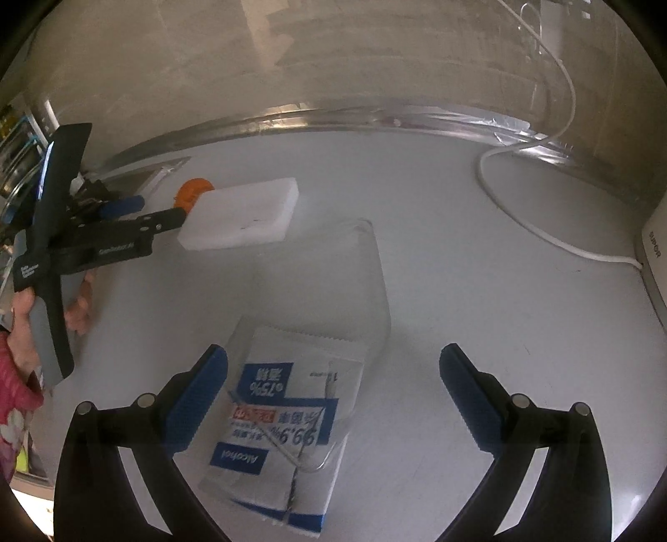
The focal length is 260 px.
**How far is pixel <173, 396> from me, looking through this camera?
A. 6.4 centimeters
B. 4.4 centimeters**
A

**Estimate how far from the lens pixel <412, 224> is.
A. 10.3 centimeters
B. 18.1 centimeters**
B

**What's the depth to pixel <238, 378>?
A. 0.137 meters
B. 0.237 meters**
A

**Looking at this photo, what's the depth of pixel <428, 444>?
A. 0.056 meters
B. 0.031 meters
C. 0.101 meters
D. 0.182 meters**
C

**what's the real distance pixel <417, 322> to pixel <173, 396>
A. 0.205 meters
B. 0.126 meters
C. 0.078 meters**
B

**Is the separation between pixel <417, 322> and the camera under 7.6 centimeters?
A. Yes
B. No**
B

